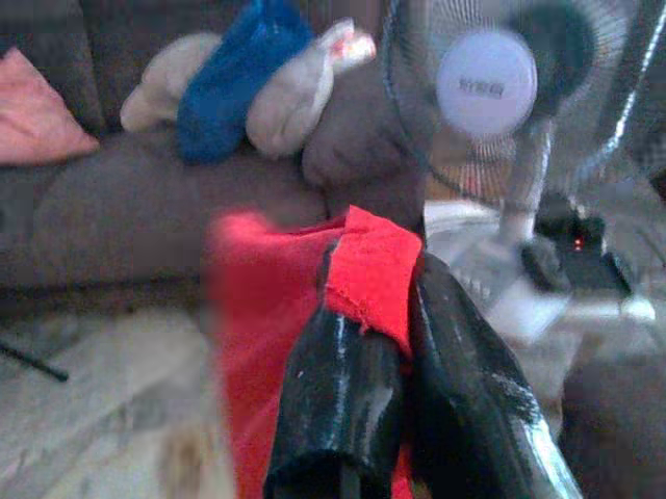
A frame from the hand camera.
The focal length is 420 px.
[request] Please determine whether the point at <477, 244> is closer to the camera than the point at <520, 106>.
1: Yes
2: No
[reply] 2
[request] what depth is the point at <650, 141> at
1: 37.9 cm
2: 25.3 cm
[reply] 1
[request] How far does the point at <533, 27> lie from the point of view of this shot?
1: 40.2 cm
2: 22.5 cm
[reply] 1
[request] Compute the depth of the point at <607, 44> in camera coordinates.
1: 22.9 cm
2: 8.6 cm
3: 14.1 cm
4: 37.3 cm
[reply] 4
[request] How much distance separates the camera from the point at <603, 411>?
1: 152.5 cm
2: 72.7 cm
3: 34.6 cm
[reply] 3
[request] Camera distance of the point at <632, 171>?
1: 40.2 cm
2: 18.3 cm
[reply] 1
